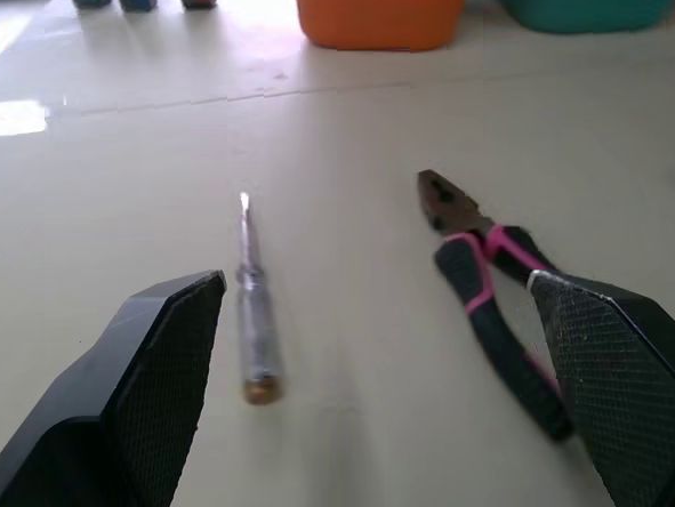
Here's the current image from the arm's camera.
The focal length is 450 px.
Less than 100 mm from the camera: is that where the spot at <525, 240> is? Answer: No.
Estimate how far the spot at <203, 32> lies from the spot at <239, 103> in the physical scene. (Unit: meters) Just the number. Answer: 0.179
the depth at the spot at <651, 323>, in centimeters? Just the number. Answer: 6.8
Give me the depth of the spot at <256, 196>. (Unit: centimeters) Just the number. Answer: 26.0
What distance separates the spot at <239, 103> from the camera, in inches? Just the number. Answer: 13.8
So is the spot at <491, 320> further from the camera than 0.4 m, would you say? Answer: No.
